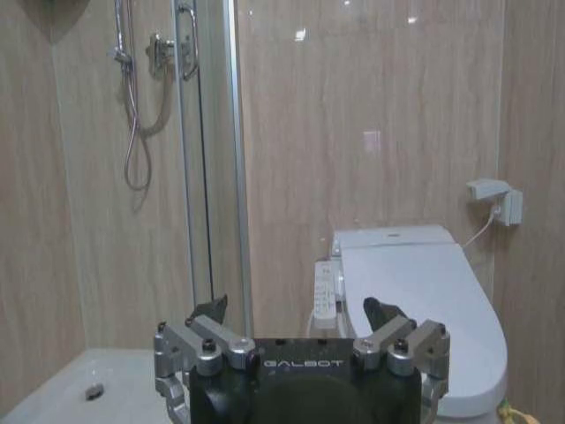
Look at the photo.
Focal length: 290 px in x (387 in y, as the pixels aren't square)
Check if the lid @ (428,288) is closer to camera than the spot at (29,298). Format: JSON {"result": true}
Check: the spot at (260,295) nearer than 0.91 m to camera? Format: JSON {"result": false}
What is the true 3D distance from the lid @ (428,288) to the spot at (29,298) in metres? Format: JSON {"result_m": 1.51}
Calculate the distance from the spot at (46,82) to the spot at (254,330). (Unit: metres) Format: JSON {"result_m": 1.26}
